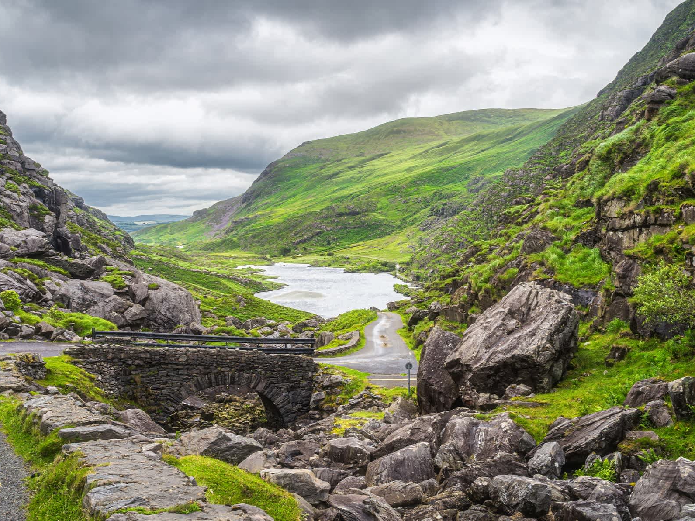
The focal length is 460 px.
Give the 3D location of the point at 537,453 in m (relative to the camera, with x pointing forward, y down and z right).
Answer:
(13.82, 5.66, 5.53)

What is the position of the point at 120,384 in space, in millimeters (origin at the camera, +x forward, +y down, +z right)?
(30294, 8454, -15539)

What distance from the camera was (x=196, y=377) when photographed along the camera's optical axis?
107 feet

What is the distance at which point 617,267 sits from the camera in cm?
2119

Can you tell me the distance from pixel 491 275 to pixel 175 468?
113 feet

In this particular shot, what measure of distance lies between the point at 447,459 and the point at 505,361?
6.18 m

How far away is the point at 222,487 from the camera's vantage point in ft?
36.0

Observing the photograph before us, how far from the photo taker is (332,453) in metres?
19.9

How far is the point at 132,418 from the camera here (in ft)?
73.8

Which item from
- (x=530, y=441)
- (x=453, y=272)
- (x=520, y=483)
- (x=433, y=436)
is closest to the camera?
(x=520, y=483)

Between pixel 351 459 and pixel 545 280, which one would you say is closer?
pixel 351 459

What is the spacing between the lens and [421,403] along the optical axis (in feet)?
79.1

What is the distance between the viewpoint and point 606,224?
25206 mm

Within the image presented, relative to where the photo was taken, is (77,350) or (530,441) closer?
(530,441)

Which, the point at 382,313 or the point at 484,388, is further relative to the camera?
the point at 382,313

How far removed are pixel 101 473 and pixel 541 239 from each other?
1292 inches

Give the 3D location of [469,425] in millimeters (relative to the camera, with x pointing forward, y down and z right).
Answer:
(16400, 5807, 4259)

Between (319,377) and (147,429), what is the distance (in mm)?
16634

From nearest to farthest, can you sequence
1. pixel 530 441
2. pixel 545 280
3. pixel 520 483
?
1. pixel 520 483
2. pixel 530 441
3. pixel 545 280

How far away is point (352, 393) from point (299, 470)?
21.7m

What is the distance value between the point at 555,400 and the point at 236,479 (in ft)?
39.9

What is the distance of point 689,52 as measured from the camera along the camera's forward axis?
104 ft

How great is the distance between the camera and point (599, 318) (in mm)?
21771
